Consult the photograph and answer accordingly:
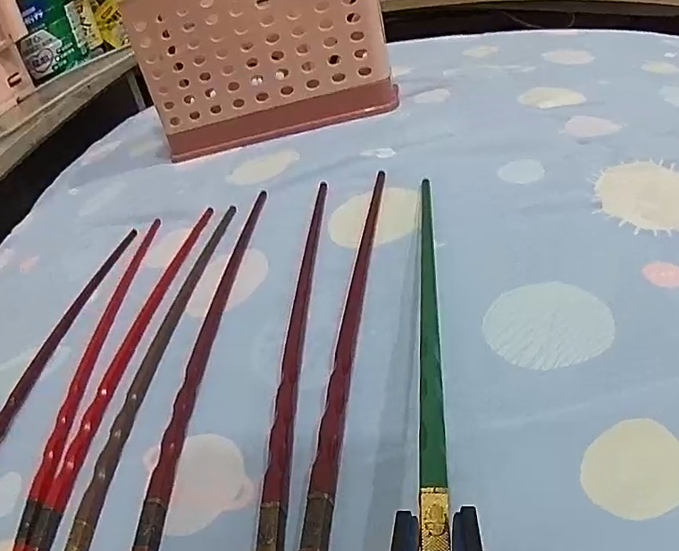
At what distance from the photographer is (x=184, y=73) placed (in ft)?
1.285

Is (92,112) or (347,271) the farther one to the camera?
(92,112)

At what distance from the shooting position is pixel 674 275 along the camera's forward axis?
0.196 meters

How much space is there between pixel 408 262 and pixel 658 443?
0.132 metres

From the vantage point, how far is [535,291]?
0.683 feet

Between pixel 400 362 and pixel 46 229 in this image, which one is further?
pixel 46 229

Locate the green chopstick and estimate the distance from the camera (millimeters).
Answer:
(432,374), 169 millimeters

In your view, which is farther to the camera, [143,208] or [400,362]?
[143,208]

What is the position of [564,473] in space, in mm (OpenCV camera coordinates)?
(65, 57, 145)

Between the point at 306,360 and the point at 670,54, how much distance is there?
1.471ft

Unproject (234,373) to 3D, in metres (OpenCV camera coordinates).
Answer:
(-0.043, 0.038, 0.218)

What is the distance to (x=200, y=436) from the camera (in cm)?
19.7

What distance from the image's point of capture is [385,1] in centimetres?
65.0

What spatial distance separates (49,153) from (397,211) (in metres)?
0.464

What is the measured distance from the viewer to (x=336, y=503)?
159 mm

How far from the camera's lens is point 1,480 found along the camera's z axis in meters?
0.211

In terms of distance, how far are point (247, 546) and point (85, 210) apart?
1.142 ft

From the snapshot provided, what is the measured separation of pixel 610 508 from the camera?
131 mm
